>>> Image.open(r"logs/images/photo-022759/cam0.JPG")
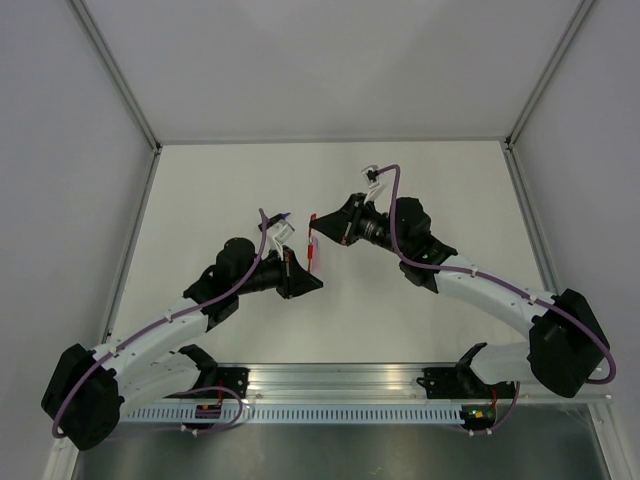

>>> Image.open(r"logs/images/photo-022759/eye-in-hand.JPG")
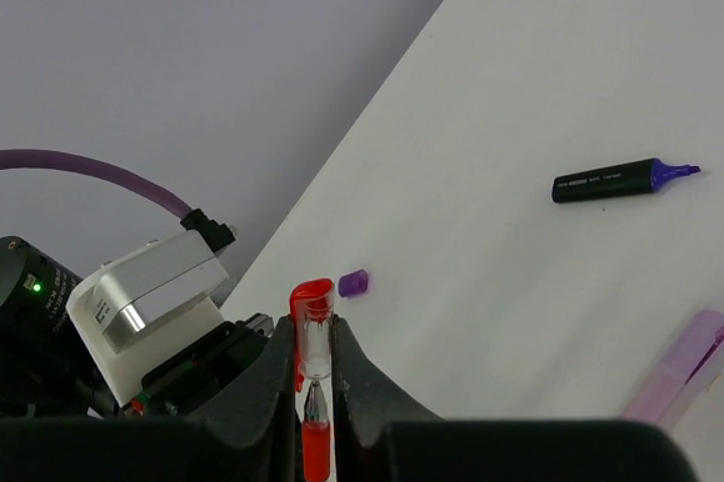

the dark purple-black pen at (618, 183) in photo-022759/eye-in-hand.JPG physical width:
0.025 m
